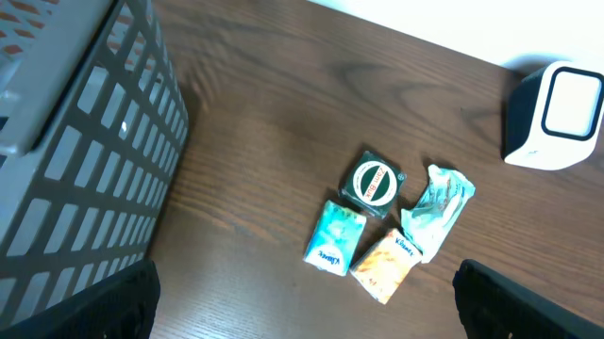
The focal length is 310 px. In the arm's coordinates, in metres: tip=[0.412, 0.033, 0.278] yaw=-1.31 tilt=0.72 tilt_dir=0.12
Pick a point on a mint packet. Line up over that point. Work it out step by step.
Mint packet: pixel (341, 224)
Going straight down, the gripper lands at: (273, 257)
Gap right in the picture ≈ 0.077 m
Gap up in the picture ≈ 0.039 m
Picture right, in the arm's axes = (cos(yaw), sin(yaw)) = (cos(-1.31), sin(-1.31)) = (0.258, -0.966)
Picture up, in the arm's axes = (-sin(yaw), cos(yaw)) = (0.966, 0.258)
Move = gap right × picture right + gap up × picture up = 0.077 × (0.258, -0.966) + 0.039 × (0.966, 0.258) = (0.058, -0.064) m
Goal = tip + move = (0.412, 0.033) + (0.058, -0.064) = (0.470, -0.031) m
Distance to move = √(0.058² + (-0.064)²) = 0.086 m
Lined up before the move (within 0.02 m)? 0.086 ≥ 0.02, so no
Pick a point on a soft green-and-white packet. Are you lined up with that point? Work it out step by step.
Soft green-and-white packet: pixel (427, 221)
Going straight down, the gripper lands at: (273, 257)
Gap right in the picture ≈ 0.178 m
Gap up in the picture ≈ 0.044 m
Picture right, in the arm's axes = (cos(yaw), sin(yaw)) = (cos(-1.31), sin(-1.31)) = (0.258, -0.966)
Picture up, in the arm's axes = (-sin(yaw), cos(yaw)) = (0.966, 0.258)
Move = gap right × picture right + gap up × picture up = 0.178 × (0.258, -0.966) + 0.044 × (0.966, 0.258) = (0.088, -0.161) m
Goal = tip + move = (0.412, 0.033) + (0.088, -0.161) = (0.500, -0.128) m
Distance to move = √(0.088² + (-0.161)²) = 0.183 m
Lined up (within 0.02 m)? 0.183 ≥ 0.02, so no
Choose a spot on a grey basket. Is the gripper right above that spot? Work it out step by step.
Grey basket: pixel (95, 117)
Going straight down, the gripper lands at: (273, 257)
Gap right in the picture ≈ -0.105 m
Gap up in the picture ≈ 0.076 m
Picture right, in the arm's axes = (cos(yaw), sin(yaw)) = (cos(-1.31), sin(-1.31)) = (0.258, -0.966)
Picture up, in the arm's axes = (-sin(yaw), cos(yaw)) = (0.966, 0.258)
Move = gap right × picture right + gap up × picture up = -0.105 × (0.258, -0.966) + 0.076 × (0.966, 0.258) = (0.046, 0.121) m
Goal = tip + move = (0.412, 0.033) + (0.046, 0.121) = (0.458, 0.154) m
Distance to move = √(0.046² + 0.121²) = 0.129 m
Lined up (within 0.02 m)? 0.129 ≥ 0.02, so no
